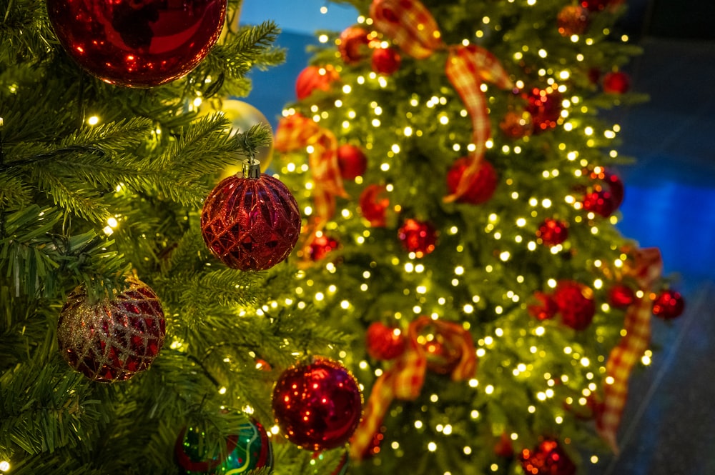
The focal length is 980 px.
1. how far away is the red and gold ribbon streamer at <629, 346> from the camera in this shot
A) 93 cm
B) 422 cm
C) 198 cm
C
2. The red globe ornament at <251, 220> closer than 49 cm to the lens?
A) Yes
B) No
B
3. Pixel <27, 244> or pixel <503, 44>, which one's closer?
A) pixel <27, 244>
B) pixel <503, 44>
A
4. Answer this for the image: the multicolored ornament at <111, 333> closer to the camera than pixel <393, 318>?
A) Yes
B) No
A
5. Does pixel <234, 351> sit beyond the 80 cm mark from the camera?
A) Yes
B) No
A
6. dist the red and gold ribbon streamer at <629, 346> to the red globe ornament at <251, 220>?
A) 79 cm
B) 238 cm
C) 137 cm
C
